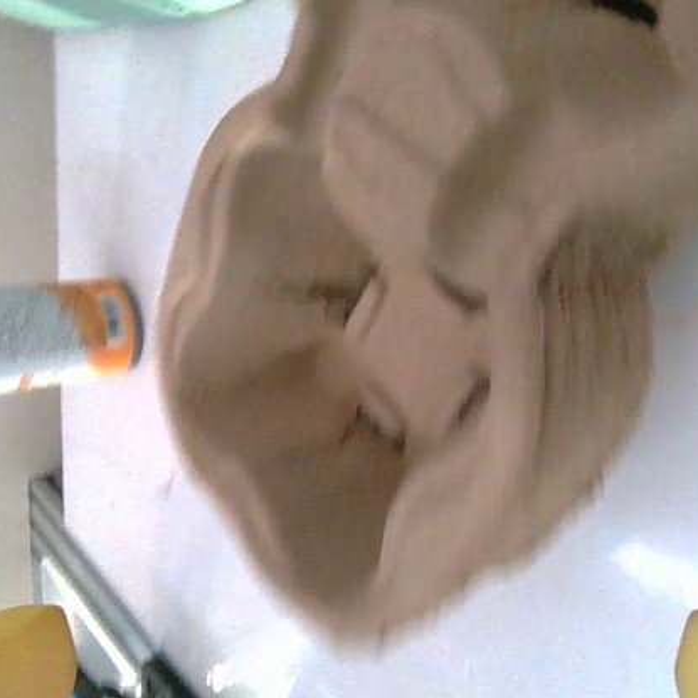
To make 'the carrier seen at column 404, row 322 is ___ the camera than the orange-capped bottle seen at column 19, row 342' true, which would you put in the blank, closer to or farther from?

Closer to

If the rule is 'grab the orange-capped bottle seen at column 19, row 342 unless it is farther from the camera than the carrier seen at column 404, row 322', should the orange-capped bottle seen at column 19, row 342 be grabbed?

No

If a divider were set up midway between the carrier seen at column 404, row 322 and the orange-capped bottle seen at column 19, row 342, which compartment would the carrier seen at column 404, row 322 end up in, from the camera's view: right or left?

Right

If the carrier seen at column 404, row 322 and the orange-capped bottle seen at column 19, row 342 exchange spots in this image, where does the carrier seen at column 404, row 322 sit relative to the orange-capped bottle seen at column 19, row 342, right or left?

Left

